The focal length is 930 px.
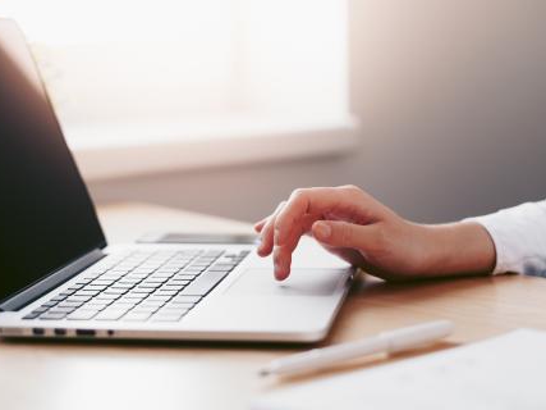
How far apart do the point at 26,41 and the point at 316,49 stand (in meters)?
0.79

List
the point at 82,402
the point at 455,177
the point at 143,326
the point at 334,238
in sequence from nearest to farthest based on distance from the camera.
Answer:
the point at 82,402
the point at 143,326
the point at 334,238
the point at 455,177

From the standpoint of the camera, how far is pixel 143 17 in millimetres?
1782

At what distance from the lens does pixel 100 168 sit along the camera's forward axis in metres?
1.42

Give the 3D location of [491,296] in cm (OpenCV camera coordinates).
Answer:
(18, 8, 78)

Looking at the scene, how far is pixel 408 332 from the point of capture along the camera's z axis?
0.63 metres

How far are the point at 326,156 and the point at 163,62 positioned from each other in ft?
1.28

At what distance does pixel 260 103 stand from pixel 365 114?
262 mm

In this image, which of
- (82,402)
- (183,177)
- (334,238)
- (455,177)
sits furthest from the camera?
(455,177)

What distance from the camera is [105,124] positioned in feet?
5.67

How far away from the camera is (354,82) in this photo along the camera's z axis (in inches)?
65.8

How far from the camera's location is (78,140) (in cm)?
148

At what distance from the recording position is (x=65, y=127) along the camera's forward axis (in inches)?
66.6

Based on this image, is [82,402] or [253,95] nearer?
[82,402]

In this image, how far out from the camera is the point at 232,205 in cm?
159

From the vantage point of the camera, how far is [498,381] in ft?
1.69

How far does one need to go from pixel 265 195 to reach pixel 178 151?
210 millimetres

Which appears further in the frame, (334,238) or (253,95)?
(253,95)

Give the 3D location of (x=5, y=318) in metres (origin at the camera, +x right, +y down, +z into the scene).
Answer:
(-0.20, 0.09, 0.71)

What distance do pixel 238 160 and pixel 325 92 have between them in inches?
10.4

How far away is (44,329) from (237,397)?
0.20 metres

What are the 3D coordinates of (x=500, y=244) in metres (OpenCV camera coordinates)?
(0.22, 0.04, 0.88)

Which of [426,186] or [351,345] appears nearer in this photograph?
[351,345]
